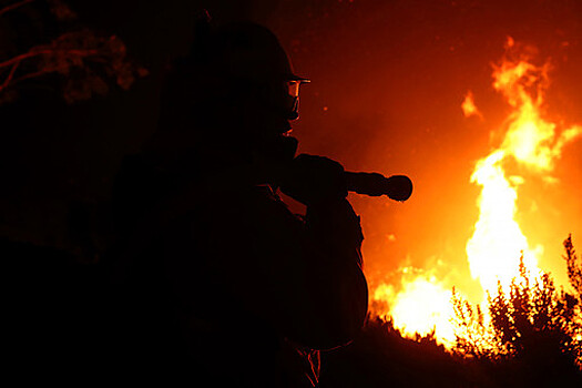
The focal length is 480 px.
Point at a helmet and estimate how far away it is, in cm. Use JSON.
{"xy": [253, 65], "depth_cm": 121.5}
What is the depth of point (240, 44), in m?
1.239
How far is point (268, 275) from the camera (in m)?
0.957
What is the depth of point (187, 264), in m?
0.984
